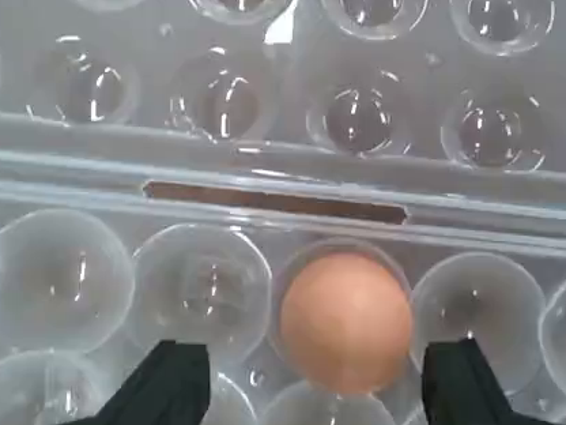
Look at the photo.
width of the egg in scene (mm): 42
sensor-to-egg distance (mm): 158
